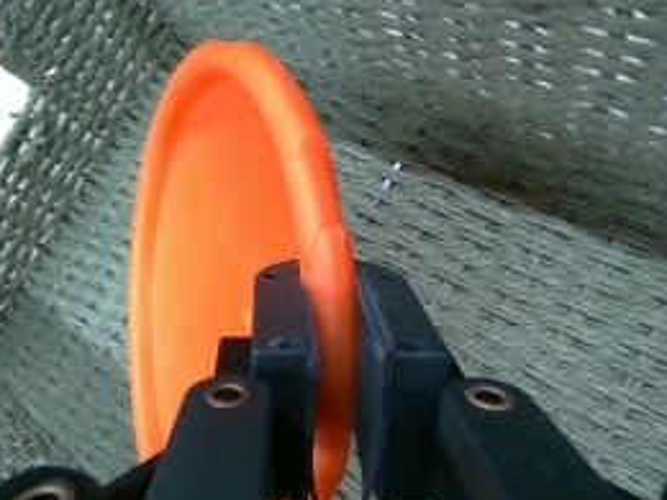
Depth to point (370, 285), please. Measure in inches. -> About 3.7 inches.
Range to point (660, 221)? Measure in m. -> About 0.235 meters.
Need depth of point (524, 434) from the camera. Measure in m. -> About 0.063 meters.
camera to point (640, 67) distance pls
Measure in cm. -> About 18.5 centimeters.
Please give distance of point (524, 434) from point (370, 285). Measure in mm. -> About 37 millimeters.
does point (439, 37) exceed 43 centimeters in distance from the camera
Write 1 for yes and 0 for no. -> 0
